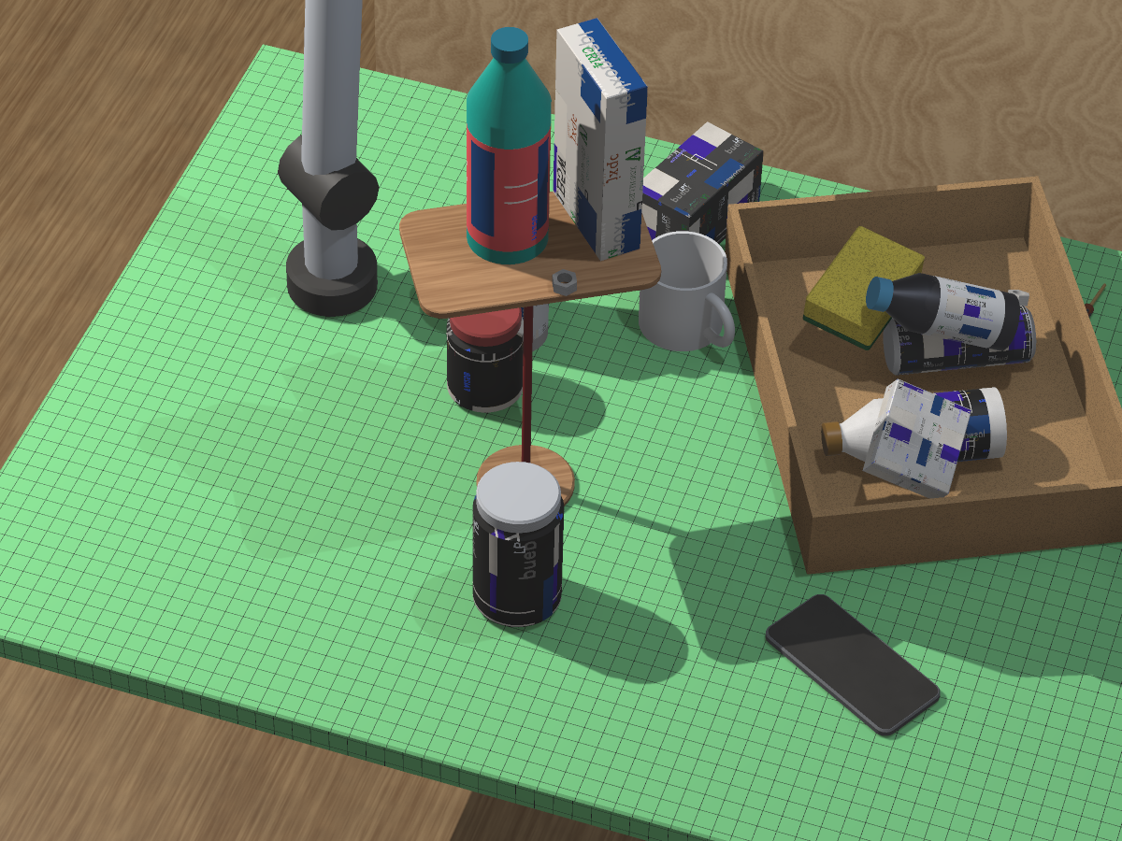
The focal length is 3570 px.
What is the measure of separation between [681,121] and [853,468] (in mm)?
840

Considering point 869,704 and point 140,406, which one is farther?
point 140,406

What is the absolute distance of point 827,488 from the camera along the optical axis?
3216 mm

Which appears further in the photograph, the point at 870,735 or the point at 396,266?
the point at 396,266

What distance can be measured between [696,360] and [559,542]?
34.8 centimetres

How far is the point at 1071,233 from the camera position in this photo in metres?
3.897

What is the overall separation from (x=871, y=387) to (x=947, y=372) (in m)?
0.075

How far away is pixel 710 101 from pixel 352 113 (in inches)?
31.86

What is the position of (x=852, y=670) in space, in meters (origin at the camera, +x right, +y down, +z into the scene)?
(0.250, 0.214, 3.063)

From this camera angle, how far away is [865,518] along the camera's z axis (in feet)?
10.187

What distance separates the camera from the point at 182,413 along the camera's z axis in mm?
3269

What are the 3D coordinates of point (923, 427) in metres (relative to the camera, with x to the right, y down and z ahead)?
(0.319, 0.006, 3.152)

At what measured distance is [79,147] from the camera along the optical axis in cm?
453.7

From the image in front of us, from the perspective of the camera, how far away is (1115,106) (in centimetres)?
375.4

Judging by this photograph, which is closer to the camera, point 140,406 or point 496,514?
point 496,514

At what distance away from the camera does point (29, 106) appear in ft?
15.051

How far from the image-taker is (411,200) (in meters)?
3.471
